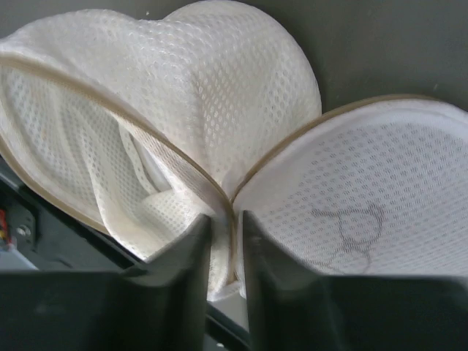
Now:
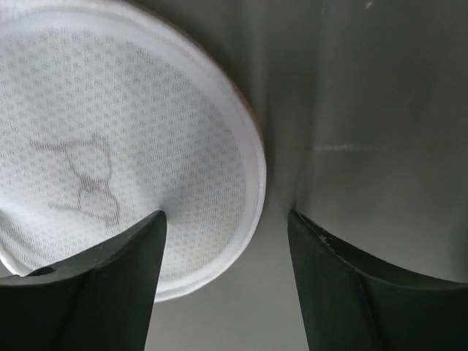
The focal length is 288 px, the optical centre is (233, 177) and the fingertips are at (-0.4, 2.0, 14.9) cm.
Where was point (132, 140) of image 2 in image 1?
[408, 208]
